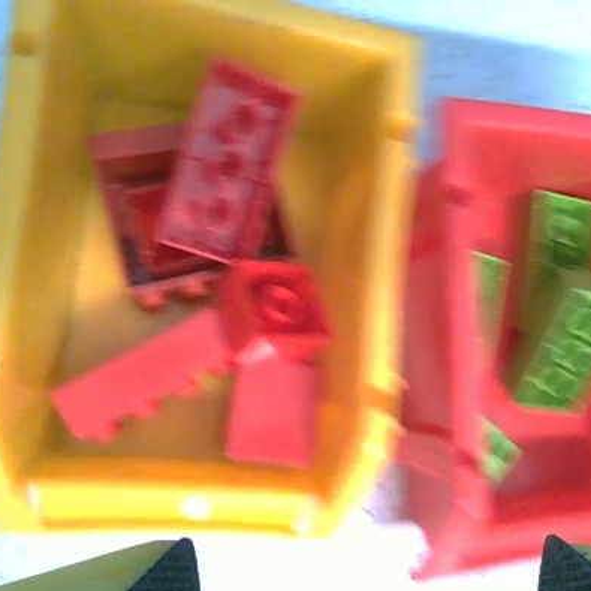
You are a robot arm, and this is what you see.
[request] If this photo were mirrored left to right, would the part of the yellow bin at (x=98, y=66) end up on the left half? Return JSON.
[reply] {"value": "no"}
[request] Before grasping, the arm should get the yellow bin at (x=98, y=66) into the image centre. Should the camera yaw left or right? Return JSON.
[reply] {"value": "left"}
